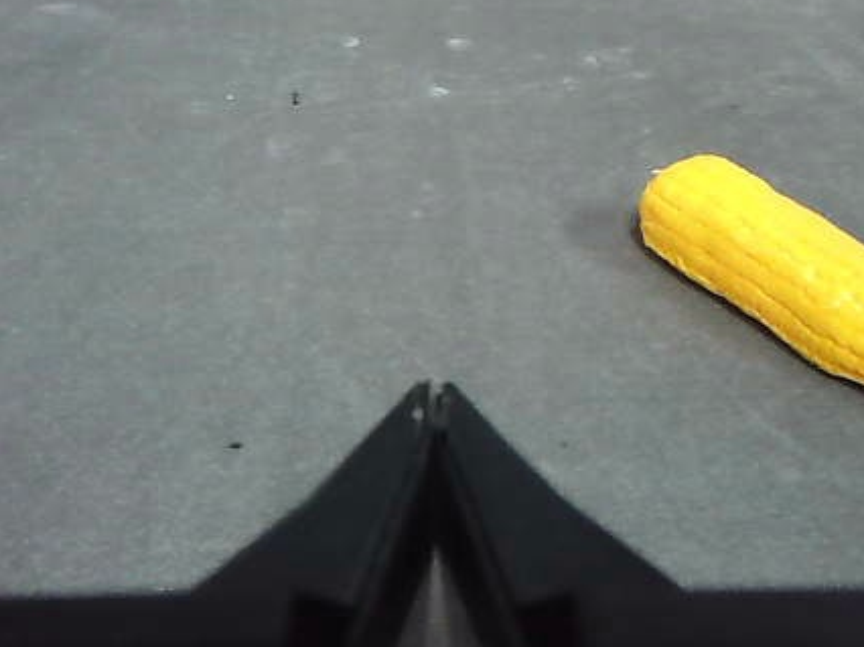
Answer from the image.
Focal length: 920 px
Depth estimate for the corn, please. I need it in inches. Round it. Format: JSON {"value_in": 12}
Q: lateral offset of the corn from the end effector's fingertips. I need it in inches. Round it. Format: JSON Count right as positive. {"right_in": 5}
